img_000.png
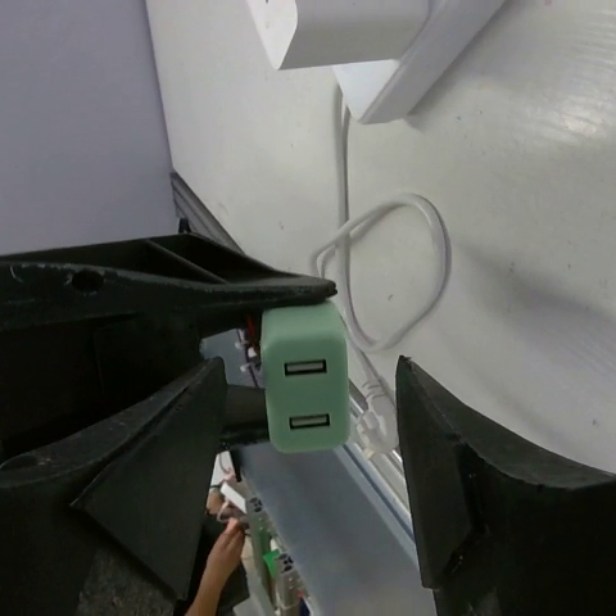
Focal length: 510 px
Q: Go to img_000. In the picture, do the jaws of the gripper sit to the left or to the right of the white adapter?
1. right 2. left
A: 2. left
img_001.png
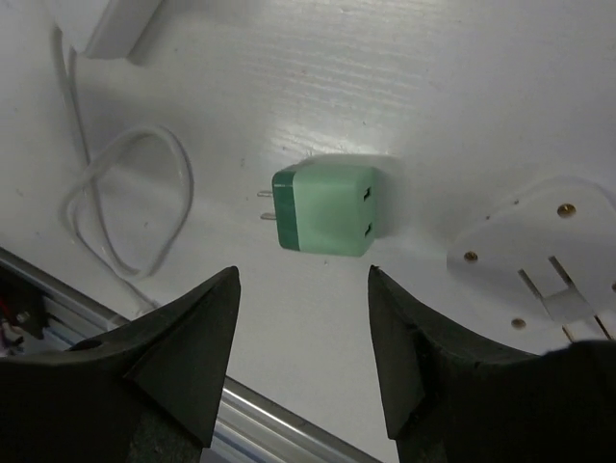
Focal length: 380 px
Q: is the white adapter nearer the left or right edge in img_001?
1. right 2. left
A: 2. left
